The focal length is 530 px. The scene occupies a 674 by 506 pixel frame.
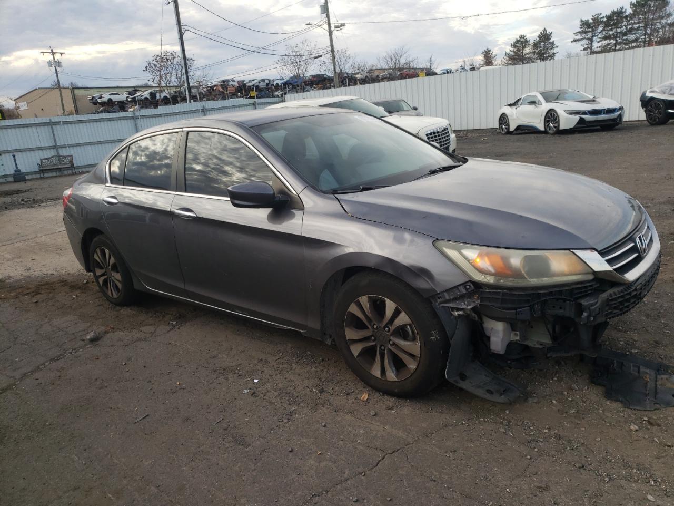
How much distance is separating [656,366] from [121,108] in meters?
52.1

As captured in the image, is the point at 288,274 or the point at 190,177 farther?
the point at 190,177

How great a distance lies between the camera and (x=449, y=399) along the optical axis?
10.1ft

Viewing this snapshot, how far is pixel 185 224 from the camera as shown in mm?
3945

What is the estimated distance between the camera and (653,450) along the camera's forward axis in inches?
97.3

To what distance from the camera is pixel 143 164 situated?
4.50m

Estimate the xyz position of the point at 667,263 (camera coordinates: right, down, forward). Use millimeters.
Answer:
(2924, 91, 4734)

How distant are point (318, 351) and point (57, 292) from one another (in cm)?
358

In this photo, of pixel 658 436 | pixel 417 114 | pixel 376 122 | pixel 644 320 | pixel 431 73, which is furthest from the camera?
pixel 431 73

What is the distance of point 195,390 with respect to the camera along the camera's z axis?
352cm

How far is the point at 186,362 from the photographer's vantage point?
3.92 metres

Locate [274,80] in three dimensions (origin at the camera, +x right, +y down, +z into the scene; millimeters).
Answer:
(-5828, -16059, 49969)

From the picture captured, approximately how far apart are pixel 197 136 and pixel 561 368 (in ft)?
9.81

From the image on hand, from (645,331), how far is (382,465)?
2128mm

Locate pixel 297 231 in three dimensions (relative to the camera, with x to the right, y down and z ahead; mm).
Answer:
(-241, -134, 3287)

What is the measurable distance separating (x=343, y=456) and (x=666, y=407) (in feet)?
5.48

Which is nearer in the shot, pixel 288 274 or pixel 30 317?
pixel 288 274

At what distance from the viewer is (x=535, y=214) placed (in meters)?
2.86

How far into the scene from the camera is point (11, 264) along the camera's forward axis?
24.0ft

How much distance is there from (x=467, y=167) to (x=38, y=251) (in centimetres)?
679

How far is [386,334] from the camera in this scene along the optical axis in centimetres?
300

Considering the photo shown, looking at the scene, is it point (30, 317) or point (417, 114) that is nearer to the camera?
point (30, 317)

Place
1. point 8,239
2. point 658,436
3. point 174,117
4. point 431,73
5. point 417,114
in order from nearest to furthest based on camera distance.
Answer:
1. point 658,436
2. point 8,239
3. point 417,114
4. point 174,117
5. point 431,73
